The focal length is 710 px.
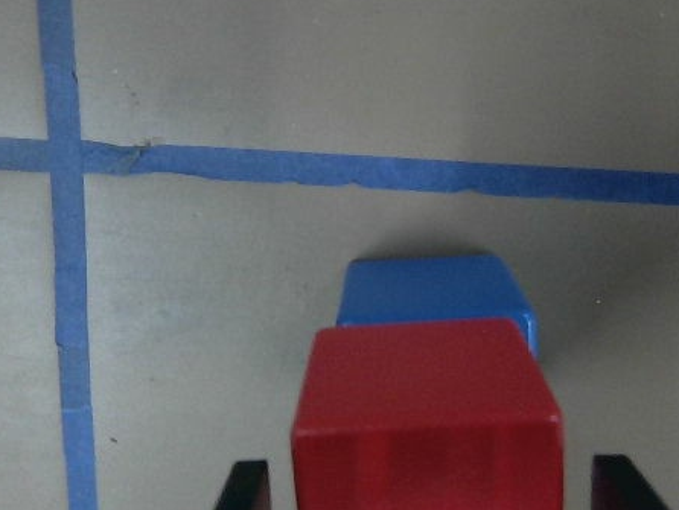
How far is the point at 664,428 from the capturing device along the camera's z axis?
0.756 ft

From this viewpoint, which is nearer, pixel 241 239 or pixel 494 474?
pixel 494 474

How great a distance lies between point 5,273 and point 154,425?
6.8 centimetres

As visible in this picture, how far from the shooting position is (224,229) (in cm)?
21.9

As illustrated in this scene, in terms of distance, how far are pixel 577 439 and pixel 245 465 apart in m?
0.129

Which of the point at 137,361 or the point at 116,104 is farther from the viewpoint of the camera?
the point at 137,361

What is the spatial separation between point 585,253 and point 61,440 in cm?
18.2

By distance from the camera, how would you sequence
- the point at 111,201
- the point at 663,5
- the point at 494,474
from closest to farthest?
the point at 494,474 < the point at 663,5 < the point at 111,201

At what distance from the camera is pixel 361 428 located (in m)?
0.128

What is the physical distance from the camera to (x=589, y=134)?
0.671 feet

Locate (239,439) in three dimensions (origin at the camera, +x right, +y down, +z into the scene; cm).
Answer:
(-3.3, 6.1, 24.0)

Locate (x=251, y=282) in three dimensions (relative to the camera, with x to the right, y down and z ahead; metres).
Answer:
(-0.027, 0.009, 0.223)

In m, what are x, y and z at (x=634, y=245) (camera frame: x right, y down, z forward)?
(0.090, -0.003, 0.213)

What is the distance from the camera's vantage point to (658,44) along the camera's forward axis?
0.643 ft

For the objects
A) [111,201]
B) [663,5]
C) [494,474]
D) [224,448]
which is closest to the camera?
[494,474]

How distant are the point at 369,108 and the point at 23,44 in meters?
0.101

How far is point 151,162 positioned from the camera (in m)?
0.214

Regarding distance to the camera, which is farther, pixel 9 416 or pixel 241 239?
pixel 9 416

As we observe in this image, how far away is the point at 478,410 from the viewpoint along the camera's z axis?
0.129 meters

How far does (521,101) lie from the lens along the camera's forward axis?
0.203 meters

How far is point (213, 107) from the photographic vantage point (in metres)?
0.208

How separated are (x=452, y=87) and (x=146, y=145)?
3.62 inches

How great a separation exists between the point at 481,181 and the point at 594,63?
47 mm
